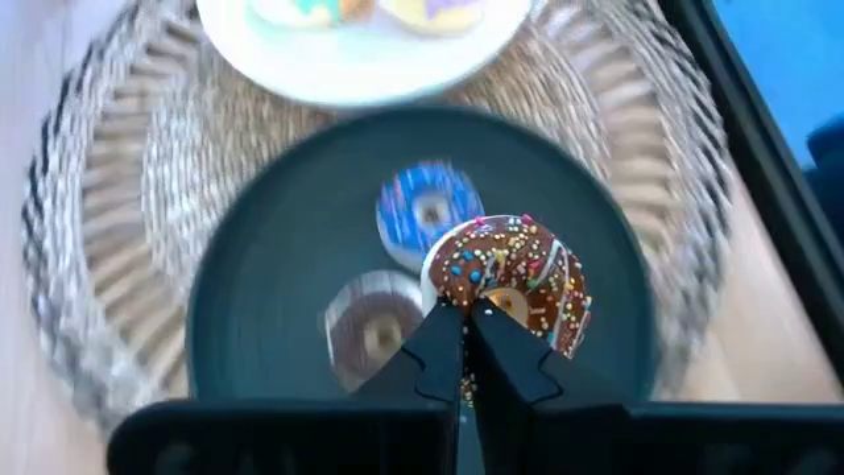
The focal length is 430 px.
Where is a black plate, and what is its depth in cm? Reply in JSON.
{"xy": [294, 243], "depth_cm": 21.0}
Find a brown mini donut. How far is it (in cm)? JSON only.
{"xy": [503, 261], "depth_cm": 10.8}
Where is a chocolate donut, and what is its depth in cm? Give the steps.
Location: (373, 314)
Endpoints: (331, 362), (408, 279)
Size in pixels = √((408 − 331)² + (362 − 279)²) = 113 px
True size ≈ 4.8 cm
Depth = focal length × true size / size in pixels = 430 × 4.8 / 113 = 18.3 cm
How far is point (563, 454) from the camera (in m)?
0.050
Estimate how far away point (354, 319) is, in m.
0.181
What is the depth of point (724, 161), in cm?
22.6
